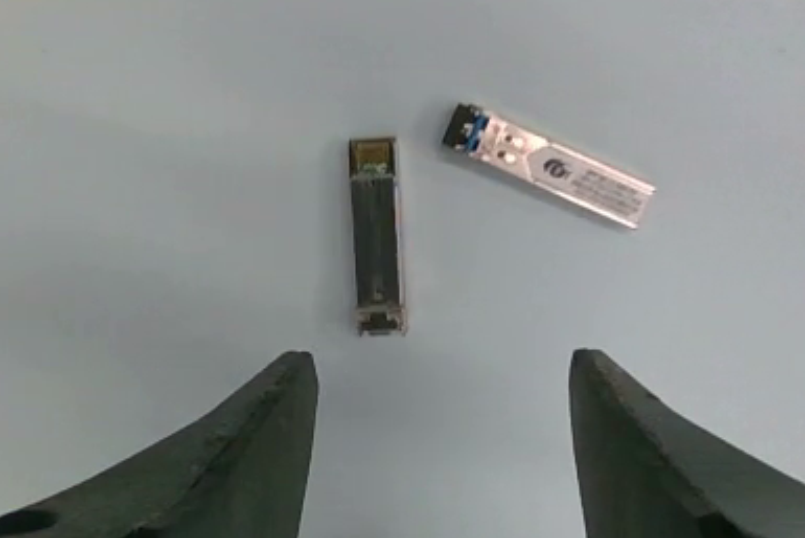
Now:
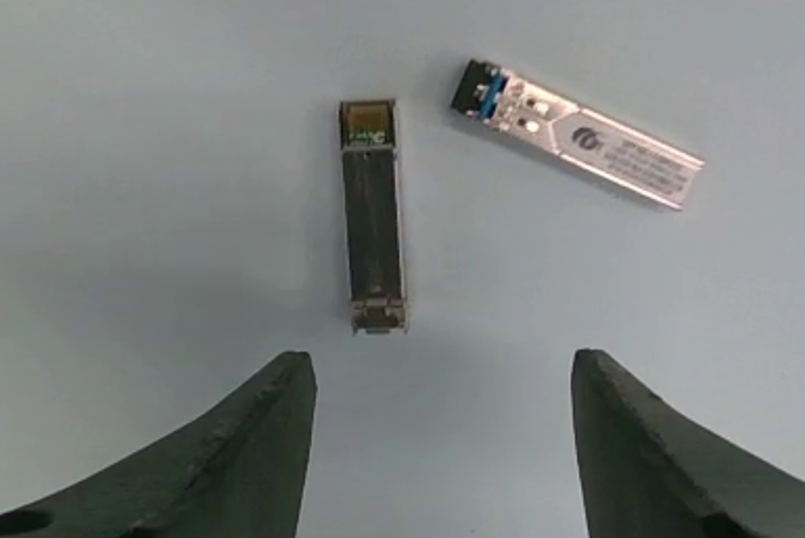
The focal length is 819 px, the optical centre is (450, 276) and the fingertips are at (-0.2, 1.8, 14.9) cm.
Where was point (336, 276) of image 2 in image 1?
[342, 287]
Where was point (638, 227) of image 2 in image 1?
[602, 243]
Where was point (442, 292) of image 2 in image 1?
[436, 300]
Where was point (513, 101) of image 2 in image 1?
[493, 137]
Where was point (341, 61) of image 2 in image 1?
[346, 112]
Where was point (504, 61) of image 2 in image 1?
[486, 104]
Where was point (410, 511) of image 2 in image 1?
[408, 499]
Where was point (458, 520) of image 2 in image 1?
[451, 507]
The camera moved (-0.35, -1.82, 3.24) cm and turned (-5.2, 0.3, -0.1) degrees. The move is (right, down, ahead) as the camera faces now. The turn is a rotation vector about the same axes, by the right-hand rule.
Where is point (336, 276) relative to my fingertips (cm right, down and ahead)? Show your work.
Same point in image 1: (342, 287)
Lens distortion: small
With the camera's turn undone = (342, 287) rotated by (5.2, -0.3, 0.1) degrees = (337, 212)
Disparity in y = 212 − 276 = -64 px
Pixels from centre = 212 − 276 = -64 px
Depth = (focal length × move down − pixels from centre × move ahead) / disparity = (819 × (-1.82) − (-64) × 3.24) / (-64) = (-1490.58 − (-207.36)) / (-64) = -1283.22 / (-64) = 20.1 cm
Right of the camera = (x − centre x) × depth / focal length = (336 − 450) × 20.1 / 819 = -2.8 cm
Down from the camera = (y − centre y) × depth / focal length = (276 − 276) × 20.1 / 819 = 0.0 cm
Offset = (right, down, depth) − fingertips = (-2.8, 0.0, 20.1) − (-0.2, 1.8, 14.9) = (-2.6, -1.8, 5.2) cm
If I closed now, would that point be between the fingertips? no
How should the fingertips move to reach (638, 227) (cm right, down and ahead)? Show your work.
Same point in image 1: (602, 243)
Lens distortion: small
With the camera's turn undone = (602, 243) rotated by (5.2, -0.3, 0.1) degrees = (599, 168)
Disparity in y = 168 − 227 = -59 px
Pixels from centre = 168 − 276 = -108 px
Depth = (focal length × move down − pixels from centre × move ahead) / disparity = (819 × (-1.82) − (-108) × 3.24) / (-59) = (-1490.58 − (-349.92)) / (-59) = -1140.66 / (-59) = 19.3 cm
Right of the camera = (x − centre x) × depth / focal length = (638 − 450) × 19.3 / 819 = 4.4 cm
Down from the camera = (y − centre y) × depth / focal length = (227 − 276) × 19.3 / 819 = -1.2 cm
Offset = (right, down, depth) − fingertips = (4.4, -1.2, 19.3) − (-0.2, 1.8, 14.9) = (4.6, -3.0, 4.4) cm
If I closed now, would that point be between the fingertips? no
